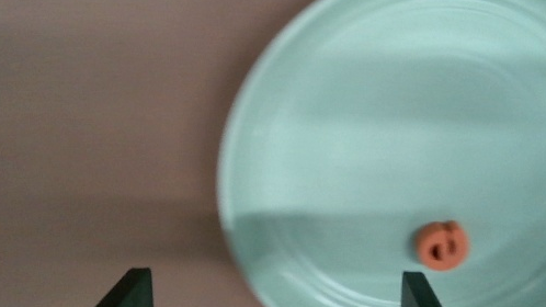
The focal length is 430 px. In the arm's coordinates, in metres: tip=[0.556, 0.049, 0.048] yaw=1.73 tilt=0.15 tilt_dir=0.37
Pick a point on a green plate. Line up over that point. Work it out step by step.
Green plate: at (470, 89)
Where the gripper would land: (282, 226)
Error right in the picture: about 0.088 m
Error up in the picture: about 0.065 m
Picture right, in the arm's axes = (cos(yaw), sin(yaw)) = (cos(1.73), sin(1.73)) = (-0.159, 0.987)
Picture up, in the arm's axes = (-sin(yaw), cos(yaw)) = (-0.987, -0.159)
Move = error right * picture right + error up * picture up = 0.088 * (-0.159, 0.987) + 0.065 * (-0.987, -0.159) = (-0.078, 0.077) m
New position = tip + move = (0.556, 0.049) + (-0.078, 0.077) = (0.478, 0.126) m
Distance to move = sqrt((-0.078)^2 + 0.077^2) = 0.110 m
Already lined up (within 0.02 m)? 0.110 >= 0.02, so no
